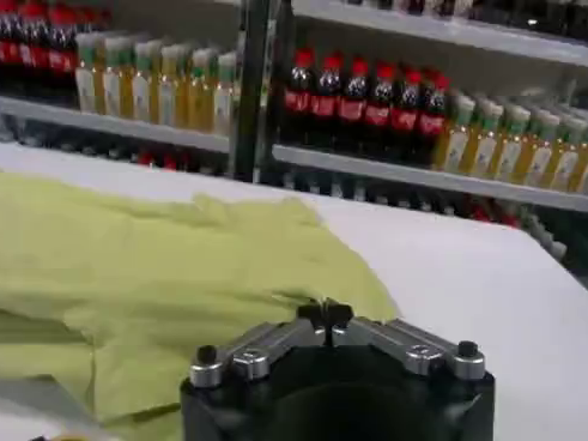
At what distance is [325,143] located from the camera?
108.2 cm

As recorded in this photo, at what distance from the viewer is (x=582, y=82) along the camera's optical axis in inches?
48.16

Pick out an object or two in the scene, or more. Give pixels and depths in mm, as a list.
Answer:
- T-shirt [107, 276]: 342 mm

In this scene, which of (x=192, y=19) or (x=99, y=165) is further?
(x=192, y=19)

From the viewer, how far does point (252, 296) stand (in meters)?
0.336

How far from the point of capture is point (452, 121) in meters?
1.023

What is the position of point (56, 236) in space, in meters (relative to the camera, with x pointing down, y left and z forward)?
(0.016, 0.227, 0.390)

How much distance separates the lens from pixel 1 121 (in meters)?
1.349

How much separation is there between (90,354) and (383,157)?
3.071 ft

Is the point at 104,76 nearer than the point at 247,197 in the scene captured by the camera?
No

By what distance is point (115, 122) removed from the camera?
1.079m

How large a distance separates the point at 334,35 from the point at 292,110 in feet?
1.157

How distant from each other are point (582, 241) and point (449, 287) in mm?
966

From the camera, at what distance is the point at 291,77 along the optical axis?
1.023 metres

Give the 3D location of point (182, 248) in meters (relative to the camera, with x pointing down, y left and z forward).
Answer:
(0.028, 0.111, 0.403)

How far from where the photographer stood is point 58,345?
0.885ft

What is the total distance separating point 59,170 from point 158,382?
40.1 cm

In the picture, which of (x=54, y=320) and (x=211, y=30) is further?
(x=211, y=30)
